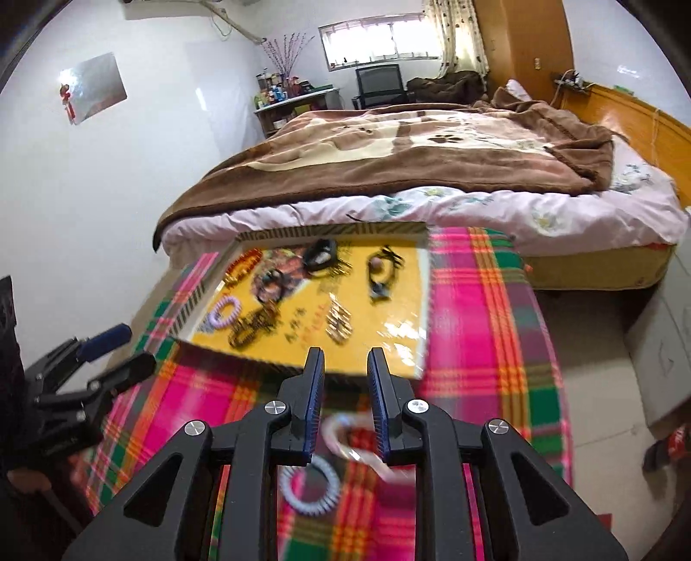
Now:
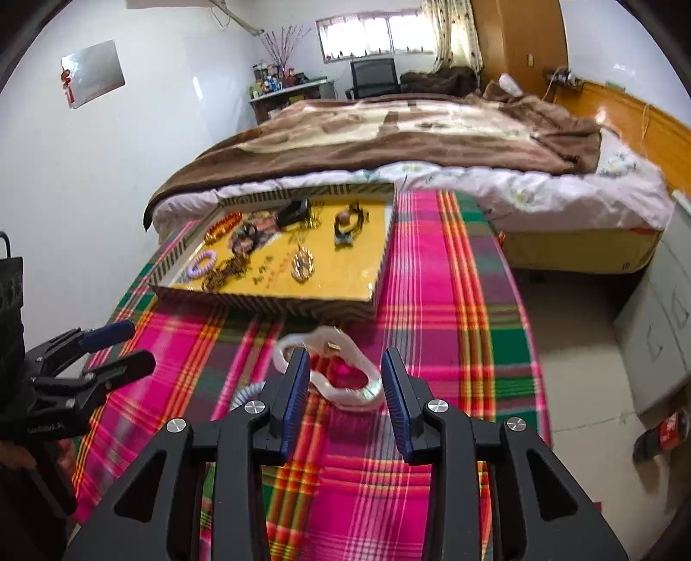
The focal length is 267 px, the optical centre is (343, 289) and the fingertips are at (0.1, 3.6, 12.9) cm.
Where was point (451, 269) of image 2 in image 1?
[491, 326]
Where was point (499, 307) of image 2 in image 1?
[536, 366]
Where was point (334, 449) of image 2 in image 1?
[385, 515]
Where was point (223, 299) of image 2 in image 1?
[255, 359]
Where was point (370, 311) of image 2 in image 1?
[416, 378]
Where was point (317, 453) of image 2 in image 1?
[369, 519]
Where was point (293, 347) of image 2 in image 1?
[344, 427]
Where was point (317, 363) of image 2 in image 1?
[365, 436]
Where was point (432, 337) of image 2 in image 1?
[475, 403]
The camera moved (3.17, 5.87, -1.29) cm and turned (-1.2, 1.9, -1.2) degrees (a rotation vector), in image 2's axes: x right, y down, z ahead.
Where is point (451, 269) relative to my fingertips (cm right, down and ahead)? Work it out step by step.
Same point in image 1: (491, 326)
Lens distortion: too large to triangulate
Estimated depth ~ 27.0 cm
Right of the camera ~ 11.7 cm
Down from the camera ~ -2.2 cm
Offset = (right, down, depth) - fingertips = (11.7, -2.2, 27.0) - (0.1, 3.6, 12.9) = (11.6, -5.8, 14.1) cm
If I closed now, would that point be between the fingertips? no
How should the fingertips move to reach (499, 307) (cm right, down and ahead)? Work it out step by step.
Same point in image 1: (536, 366)
Lens distortion: too large to triangulate
Estimated depth ~ 22.5 cm
Right of the camera ~ 15.0 cm
Down from the camera ~ 1.7 cm
Offset = (right, down, depth) - fingertips = (15.0, 1.7, 22.5) - (0.1, 3.6, 12.9) = (14.9, -1.9, 9.6) cm
If I closed now, would that point be between the fingertips? no
